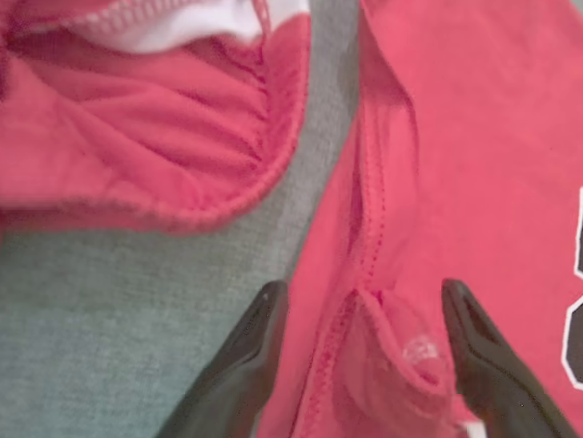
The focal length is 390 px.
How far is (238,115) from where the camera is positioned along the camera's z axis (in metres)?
0.107

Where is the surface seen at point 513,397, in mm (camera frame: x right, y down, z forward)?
(40, 32, 62)

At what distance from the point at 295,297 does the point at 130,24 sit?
74 millimetres

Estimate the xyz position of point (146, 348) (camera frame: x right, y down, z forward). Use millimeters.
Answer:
(-34, 31, 98)

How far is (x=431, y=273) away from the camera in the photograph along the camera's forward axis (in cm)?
12.3

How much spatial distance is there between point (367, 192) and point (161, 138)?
5.3cm

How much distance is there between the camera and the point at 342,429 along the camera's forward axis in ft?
0.321

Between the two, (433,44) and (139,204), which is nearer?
(139,204)

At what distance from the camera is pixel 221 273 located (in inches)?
4.19

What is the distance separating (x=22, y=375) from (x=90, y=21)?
0.076m

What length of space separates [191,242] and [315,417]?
0.054m

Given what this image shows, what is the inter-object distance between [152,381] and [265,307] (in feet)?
0.109

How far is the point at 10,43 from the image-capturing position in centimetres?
8.8

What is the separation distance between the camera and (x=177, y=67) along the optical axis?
0.346ft

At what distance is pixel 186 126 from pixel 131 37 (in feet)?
0.071

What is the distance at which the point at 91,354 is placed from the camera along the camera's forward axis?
0.094m

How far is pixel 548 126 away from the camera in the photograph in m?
0.162

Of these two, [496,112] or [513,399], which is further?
[496,112]

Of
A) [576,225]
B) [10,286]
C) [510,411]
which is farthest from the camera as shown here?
[576,225]

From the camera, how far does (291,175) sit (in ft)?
0.388

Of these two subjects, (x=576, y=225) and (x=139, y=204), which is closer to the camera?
(x=139, y=204)

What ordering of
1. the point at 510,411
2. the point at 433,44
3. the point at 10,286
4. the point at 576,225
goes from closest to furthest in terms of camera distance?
1. the point at 510,411
2. the point at 10,286
3. the point at 433,44
4. the point at 576,225

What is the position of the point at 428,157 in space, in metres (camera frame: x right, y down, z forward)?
(0.046, -0.021, 0.129)
